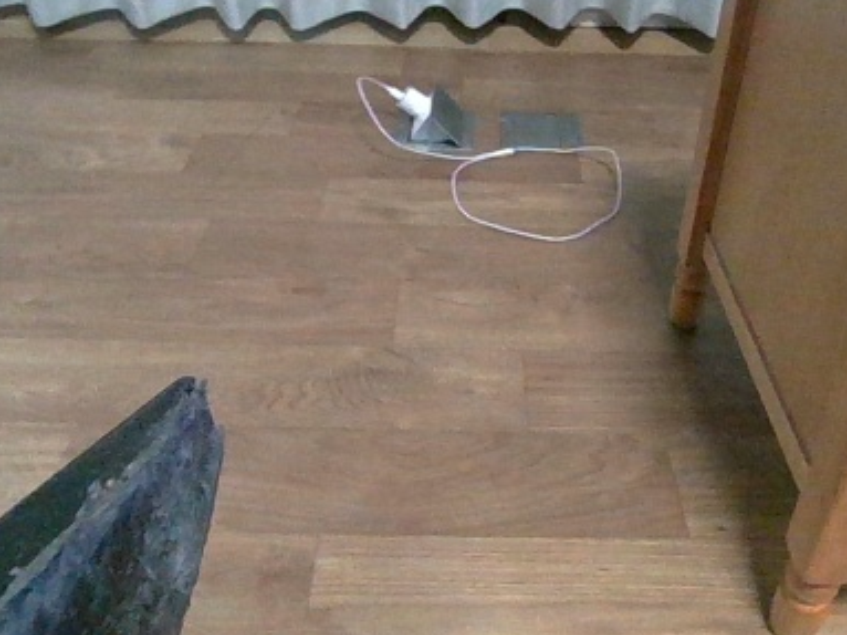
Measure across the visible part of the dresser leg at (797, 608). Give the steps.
Physical span ≈ 3.7 cm
Opposite edges: (775, 598), (825, 621)
Apparent span = sqrt((825 - 775)^2 + (621 - 598)^2) = 55 px
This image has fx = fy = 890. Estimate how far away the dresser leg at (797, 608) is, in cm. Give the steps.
Depth = focal length * physical span / apparent span = 890 * 3.7 / 55 = 59.9 cm
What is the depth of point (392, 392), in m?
0.872
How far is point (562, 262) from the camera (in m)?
1.064
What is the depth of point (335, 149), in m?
1.272
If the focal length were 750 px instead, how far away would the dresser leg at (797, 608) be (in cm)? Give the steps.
Depth = focal length * physical span / apparent span = 750 * 3.7 / 55 = 50.5 cm
